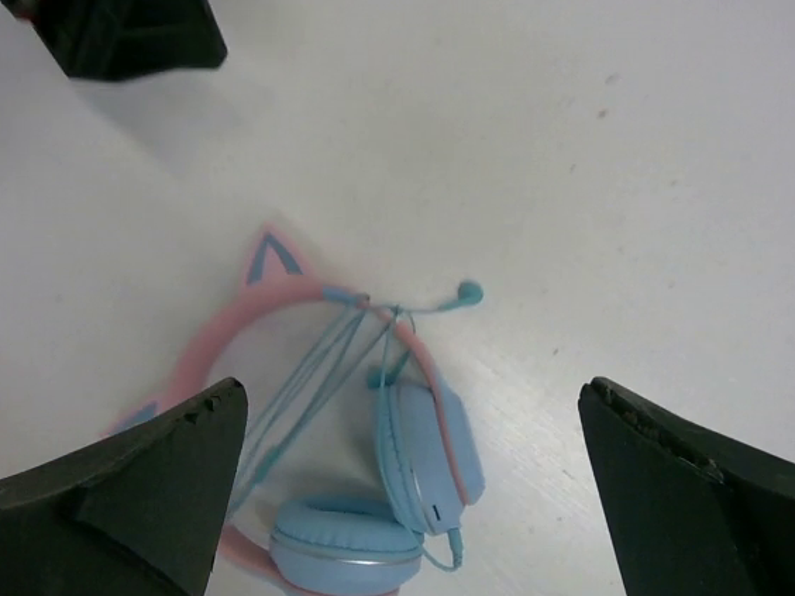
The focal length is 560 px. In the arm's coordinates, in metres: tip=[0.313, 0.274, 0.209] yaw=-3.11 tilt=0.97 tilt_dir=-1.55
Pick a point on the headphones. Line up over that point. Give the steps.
Headphones: pixel (343, 554)
Where the gripper would land: (405, 380)
Error right in the picture ≈ -0.033 m
Error up in the picture ≈ -0.091 m
Picture right, in the arm's axes = (cos(yaw), sin(yaw)) = (cos(-3.11), sin(-3.11)) = (-1.000, -0.032)
Picture up, in the arm's axes = (-sin(yaw), cos(yaw)) = (0.032, -1.000)
Move = error right × picture right + error up × picture up = -0.033 × (-1.000, -0.032) + (-0.091) × (0.032, -1.000) = (0.030, 0.092) m
New position = tip + move = (0.313, 0.274) + (0.030, 0.092) = (0.343, 0.366) m
Length of the move = √(0.030² + 0.092²) = 0.097 m
Lined up already (within 0.02 m)? 0.097 ≥ 0.02, so no
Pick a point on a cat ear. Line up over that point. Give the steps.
Cat ear: pixel (276, 258)
Where the gripper would land: (405, 380)
Error right in the picture ≈ -0.085 m
Error up in the picture ≈ 0.081 m
Picture right, in the arm's axes = (cos(yaw), sin(yaw)) = (cos(-3.11), sin(-3.11)) = (-1.000, -0.032)
Picture up, in the arm's axes = (-sin(yaw), cos(yaw)) = (0.032, -1.000)
Move = error right × picture right + error up × picture up = -0.085 × (-1.000, -0.032) + 0.081 × (0.032, -1.000) = (0.088, -0.078) m
New position = tip + move = (0.313, 0.274) + (0.088, -0.078) = (0.401, 0.196) m
Length of the move = √(0.088² + (-0.078)²) = 0.118 m
Lined up already (within 0.02 m)? 0.118 ≥ 0.02, so no
